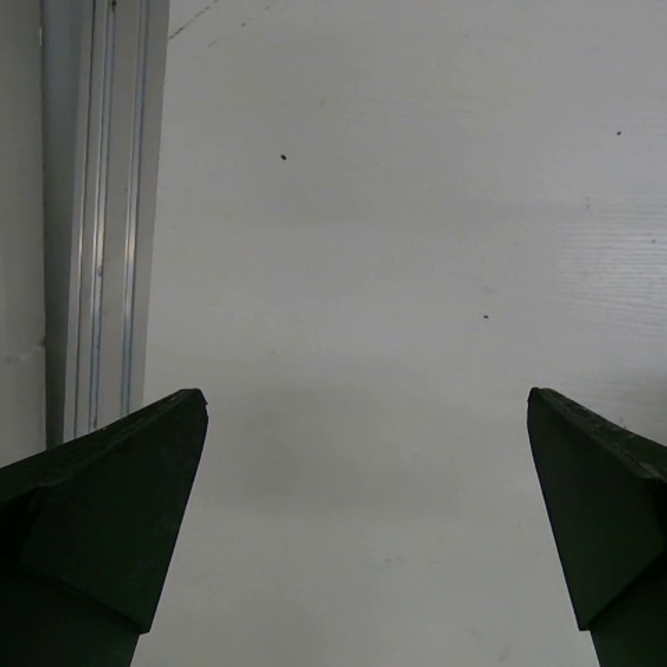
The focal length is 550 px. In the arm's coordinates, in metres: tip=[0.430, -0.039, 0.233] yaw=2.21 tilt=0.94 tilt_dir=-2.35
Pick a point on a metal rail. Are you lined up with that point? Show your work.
Metal rail: at (95, 209)
Going straight down, the gripper lands at: (441, 375)
Error right in the picture ≈ -0.275 m
Error up in the picture ≈ 0.132 m
Picture right, in the arm's axes = (cos(yaw), sin(yaw)) = (cos(2.21), sin(2.21)) = (-0.597, 0.803)
Picture up, in the arm's axes = (-sin(yaw), cos(yaw)) = (-0.803, -0.597)
Move = error right · picture right + error up · picture up = -0.275 · (-0.597, 0.803) + 0.132 · (-0.803, -0.597) = (0.058, -0.300) m
Target = tip + move = (0.430, -0.039) + (0.058, -0.300) = (0.488, -0.339) m
Distance to move = √(0.058² + (-0.300)²) = 0.306 m
Lined up (within 0.02 m)? 0.306 ≥ 0.02, so no
